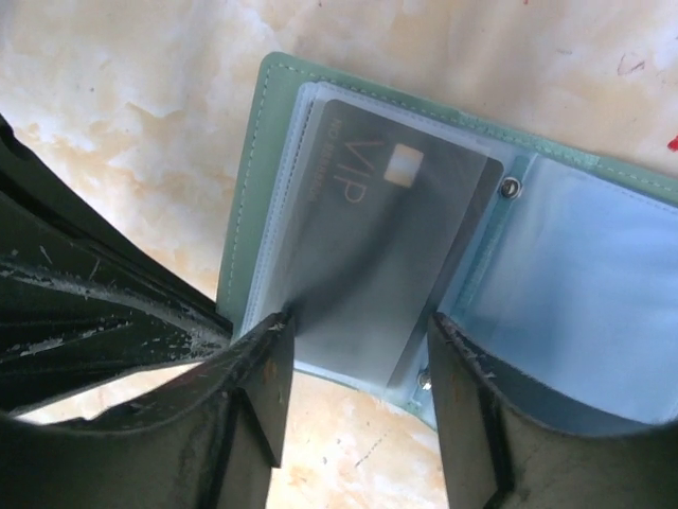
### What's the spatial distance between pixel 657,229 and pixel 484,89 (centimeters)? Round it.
7

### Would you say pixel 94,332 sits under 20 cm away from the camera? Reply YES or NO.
YES

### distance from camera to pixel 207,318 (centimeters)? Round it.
15

